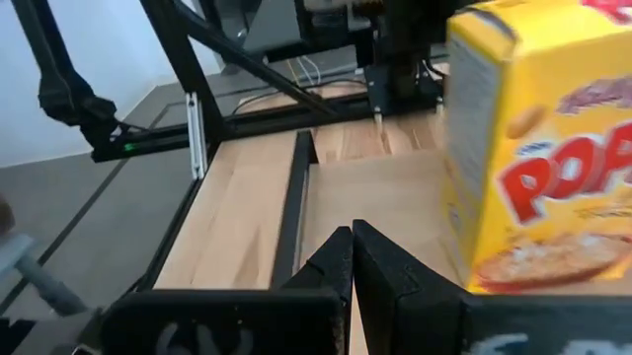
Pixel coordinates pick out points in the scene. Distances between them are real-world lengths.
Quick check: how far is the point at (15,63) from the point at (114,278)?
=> Approx. 1925mm.
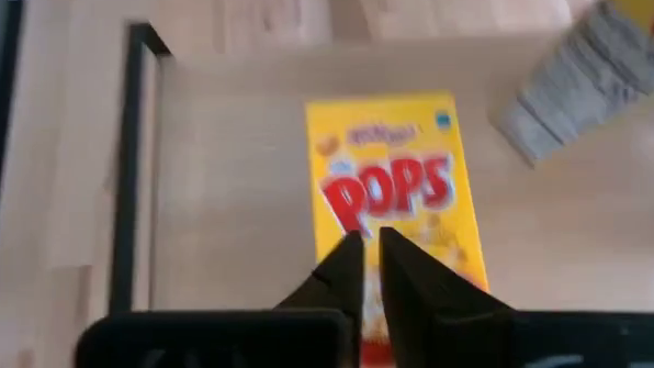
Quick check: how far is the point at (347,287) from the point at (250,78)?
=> Approx. 184mm.
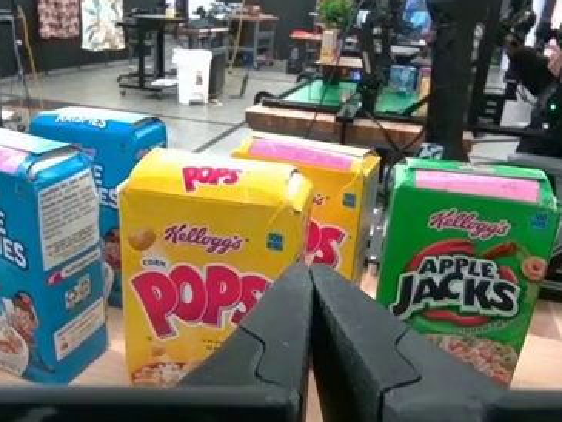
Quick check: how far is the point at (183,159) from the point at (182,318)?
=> Approx. 69mm.
